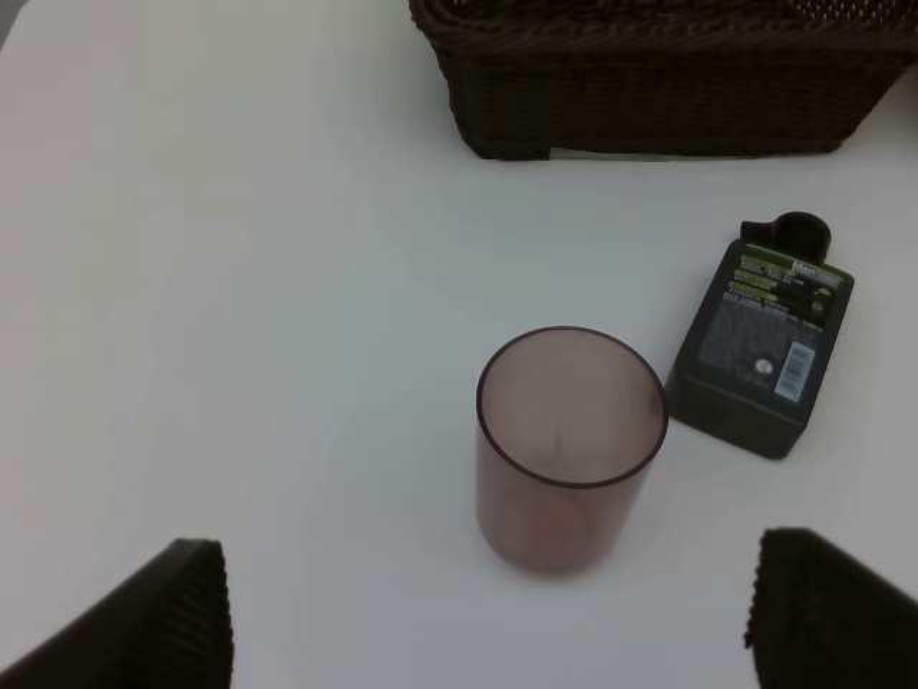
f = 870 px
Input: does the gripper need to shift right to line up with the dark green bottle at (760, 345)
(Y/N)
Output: Y
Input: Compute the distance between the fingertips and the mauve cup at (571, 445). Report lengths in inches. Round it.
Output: 10
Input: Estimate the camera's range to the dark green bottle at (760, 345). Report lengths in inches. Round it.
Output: 16
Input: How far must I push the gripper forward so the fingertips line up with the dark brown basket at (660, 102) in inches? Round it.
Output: 15
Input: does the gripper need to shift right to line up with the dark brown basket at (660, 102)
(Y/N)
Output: Y
